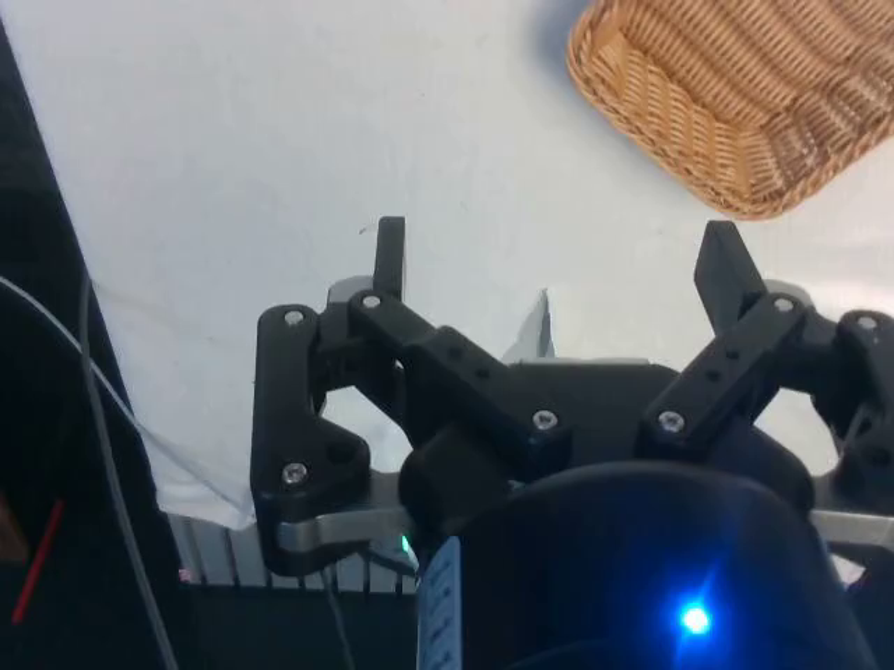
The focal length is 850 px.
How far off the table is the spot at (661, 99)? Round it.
3 centimetres

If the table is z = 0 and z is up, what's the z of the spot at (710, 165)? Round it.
4 centimetres

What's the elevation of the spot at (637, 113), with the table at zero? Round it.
5 centimetres

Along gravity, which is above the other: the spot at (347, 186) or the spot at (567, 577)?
the spot at (567, 577)

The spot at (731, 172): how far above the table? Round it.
4 centimetres

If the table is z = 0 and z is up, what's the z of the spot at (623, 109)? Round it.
6 centimetres

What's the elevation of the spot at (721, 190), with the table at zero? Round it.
6 centimetres

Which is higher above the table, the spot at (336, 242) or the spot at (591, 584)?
the spot at (591, 584)

